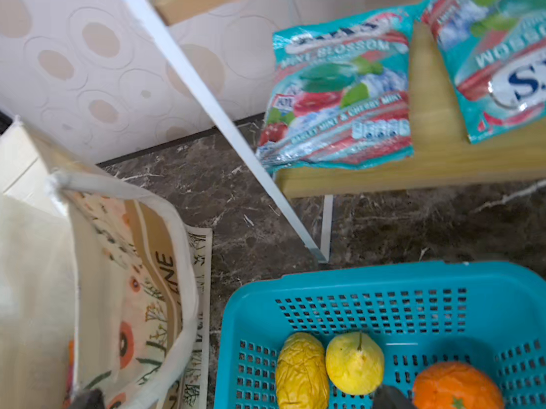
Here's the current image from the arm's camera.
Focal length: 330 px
Planning a pinch grasp on the rounder lemon @ <355, 363>: how wide is it in metres? Reply in plain English.
Roughly 0.055 m.
which one closer to camera, the crinkled lemon @ <301, 380> or the orange? Reply in plain English.
The orange, by the look of it.
What's the depth of the rounder lemon @ <355, 363> in this frame in metres? Reply in plain English.
It's 0.300 m away.
